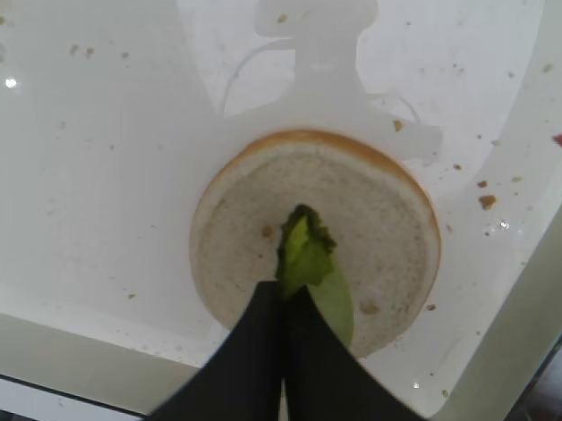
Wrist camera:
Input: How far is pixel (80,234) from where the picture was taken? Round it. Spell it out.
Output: eighteen centimetres
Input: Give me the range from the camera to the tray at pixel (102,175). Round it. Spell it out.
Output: seventeen centimetres
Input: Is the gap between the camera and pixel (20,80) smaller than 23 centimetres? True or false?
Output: true
